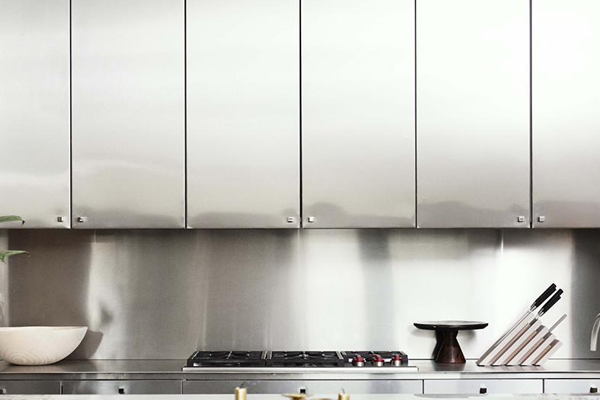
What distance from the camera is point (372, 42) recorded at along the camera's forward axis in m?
3.95

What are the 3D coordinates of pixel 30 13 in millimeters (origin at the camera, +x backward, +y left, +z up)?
(-3918, 1207, 830)

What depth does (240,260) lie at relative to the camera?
13.9 ft

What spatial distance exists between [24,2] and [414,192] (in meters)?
1.94

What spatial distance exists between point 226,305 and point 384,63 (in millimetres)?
1381

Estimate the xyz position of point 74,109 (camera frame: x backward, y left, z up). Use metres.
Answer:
(-3.88, 1.01, 0.40)

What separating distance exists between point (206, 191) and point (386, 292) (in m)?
1.04

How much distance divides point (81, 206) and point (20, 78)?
624 millimetres

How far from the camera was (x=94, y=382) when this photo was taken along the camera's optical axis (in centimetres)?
358

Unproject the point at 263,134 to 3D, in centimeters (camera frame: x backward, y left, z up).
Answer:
(-391, 17, 29)

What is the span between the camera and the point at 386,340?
4207 mm

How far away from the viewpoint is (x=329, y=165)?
3.91 metres

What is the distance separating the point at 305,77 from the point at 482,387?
1568 millimetres

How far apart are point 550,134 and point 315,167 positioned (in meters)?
1.06

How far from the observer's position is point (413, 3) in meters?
3.97

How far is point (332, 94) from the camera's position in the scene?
393 centimetres

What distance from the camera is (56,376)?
3.58 metres

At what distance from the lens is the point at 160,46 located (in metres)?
3.93
